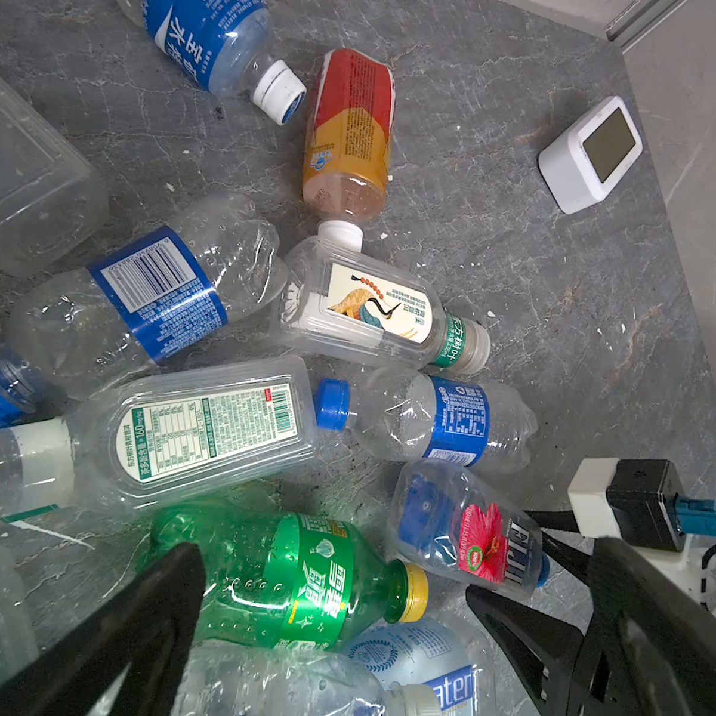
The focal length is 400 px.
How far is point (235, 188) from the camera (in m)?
0.275
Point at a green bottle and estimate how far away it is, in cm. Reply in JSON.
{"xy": [301, 585], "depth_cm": 19.7}
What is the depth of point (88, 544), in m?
0.207
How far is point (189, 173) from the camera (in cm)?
26.2
